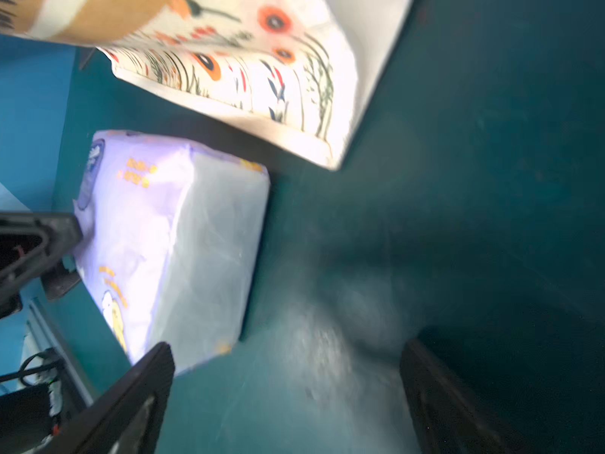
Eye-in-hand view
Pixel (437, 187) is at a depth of 104 millimeters.
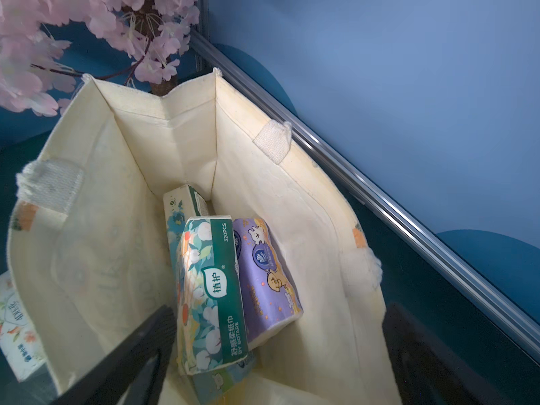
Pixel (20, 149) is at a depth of 476 millimeters.
